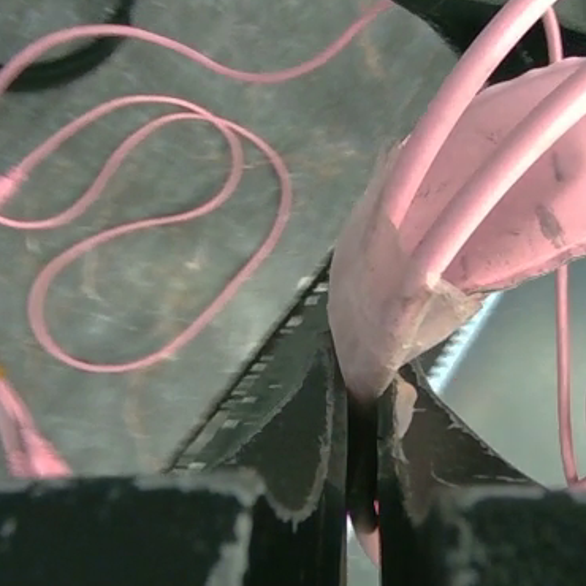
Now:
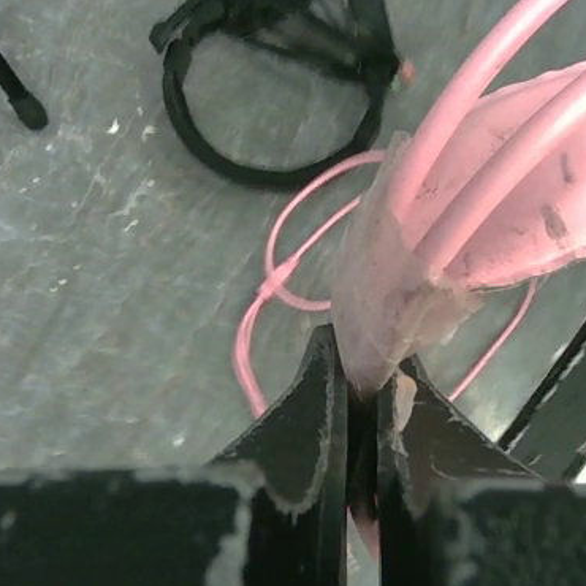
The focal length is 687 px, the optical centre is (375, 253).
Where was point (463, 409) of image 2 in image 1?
[207, 338]
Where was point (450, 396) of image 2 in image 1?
[194, 325]
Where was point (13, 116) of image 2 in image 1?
out of view
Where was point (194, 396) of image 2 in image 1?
out of view
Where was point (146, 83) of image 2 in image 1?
out of view
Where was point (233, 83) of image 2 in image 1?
out of view
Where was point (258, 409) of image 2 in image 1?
out of view
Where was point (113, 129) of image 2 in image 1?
out of view
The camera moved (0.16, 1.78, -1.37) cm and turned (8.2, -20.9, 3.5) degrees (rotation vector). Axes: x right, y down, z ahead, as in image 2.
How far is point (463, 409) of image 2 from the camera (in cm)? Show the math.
Match in image 1: (207, 338)
Lens distortion: small
With the camera's turn undone = (207, 338) rotated by (-8.2, 20.9, -3.5) degrees = (469, 441)
Disparity in y = 441 - 409 = 32 px
Pixels from centre = 441 - 253 = 188 px
Depth = (focal length * move down - pixels from centre * move ahead) / disparity = (687 * 1.78 - 188 * (-1.37)) / 32 = (1222.86 - (-257.56)) / 32 = 1480.42 / 32 = 46.3 cm
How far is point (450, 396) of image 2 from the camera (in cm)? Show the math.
Match in image 1: (194, 325)
Lens distortion: small
With the camera's turn undone = (194, 325) rotated by (-8.2, 20.9, -3.5) degrees = (456, 428)
Disparity in y = 428 - 396 = 32 px
Pixels from centre = 428 - 253 = 175 px
Depth = (focal length * move down - pixels from centre * move ahead) / disparity = (687 * 1.78 - 175 * (-1.37)) / 32 = (1222.86 - (-239.75)) / 32 = 1462.61 / 32 = 45.7 cm
